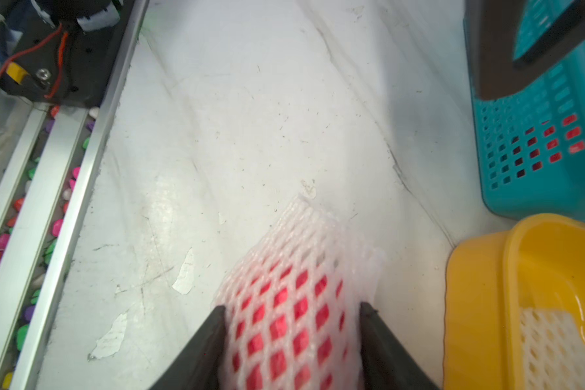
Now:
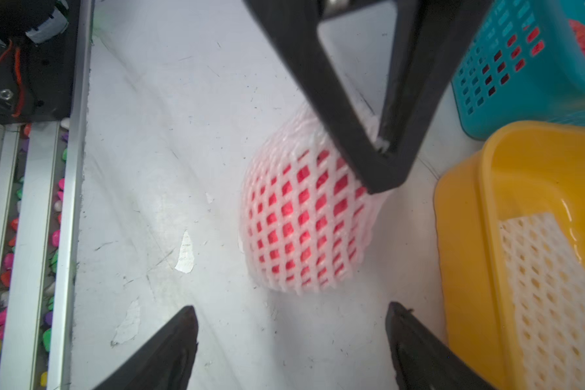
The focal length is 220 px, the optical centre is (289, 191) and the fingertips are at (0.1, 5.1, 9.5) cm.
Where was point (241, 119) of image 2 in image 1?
[267, 145]
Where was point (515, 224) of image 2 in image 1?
[530, 318]
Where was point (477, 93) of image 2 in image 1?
[504, 170]
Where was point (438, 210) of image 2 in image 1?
[451, 281]
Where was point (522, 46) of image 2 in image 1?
[560, 139]
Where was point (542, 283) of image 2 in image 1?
out of view
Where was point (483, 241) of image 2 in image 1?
[499, 333]
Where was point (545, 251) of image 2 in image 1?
[561, 355]
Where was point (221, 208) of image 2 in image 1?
[231, 232]
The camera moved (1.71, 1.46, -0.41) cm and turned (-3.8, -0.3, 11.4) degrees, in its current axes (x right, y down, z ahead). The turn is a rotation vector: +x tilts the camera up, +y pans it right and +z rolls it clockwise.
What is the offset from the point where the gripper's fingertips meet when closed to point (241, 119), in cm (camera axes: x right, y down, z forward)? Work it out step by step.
Match in image 1: (267, 145)
Lens distortion: small
Without the rotation = (267, 145) rotated by (3.8, 0.3, -11.4) degrees = (258, 135)
Parallax in x = 258 - 241 = 17 px
Pixels from centre = 258 - 289 = -31 px
Depth = (focal length * move right - pixels from centre * move ahead) / parallax = (220 * 1.71 - (-31) * (-0.41)) / 17 = (376.2 - 12.71) / 17 = 363.49 / 17 = 21.4 cm
Right of the camera: about -4.7 cm
Down from the camera: about -6.5 cm
Offset = (right, down, depth) - fingertips = (-4.7, -6.5, 21.4) - (0.1, 5.1, 9.5) = (-4.8, -11.6, 11.9) cm
Between the fingers? no
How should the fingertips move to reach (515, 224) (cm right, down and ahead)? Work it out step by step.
Match in image 1: (530, 318)
Lens distortion: small
Without the rotation = (530, 318) rotated by (3.8, 0.3, -11.4) degrees = (544, 252)
Parallax in x = 544 - 515 = 29 px
Pixels from centre = 544 - 289 = 255 px
Depth = (focal length * move right - pixels from centre * move ahead) / parallax = (220 * 1.71 - 255 * (-0.41)) / 29 = (376.2 - (-104.55)) / 29 = 480.75 / 29 = 16.6 cm
Right of the camera = (x - centre x) * depth / focal length = (515 - 289) * 16.6 / 220 = 17.1 cm
Down from the camera = (y - centre y) * depth / focal length = (224 - 191) * 16.6 / 220 = 2.5 cm
Offset = (right, down, depth) - fingertips = (17.1, 2.5, 16.6) - (0.1, 5.1, 9.5) = (17.0, -2.6, 7.1) cm
Between the fingers? no
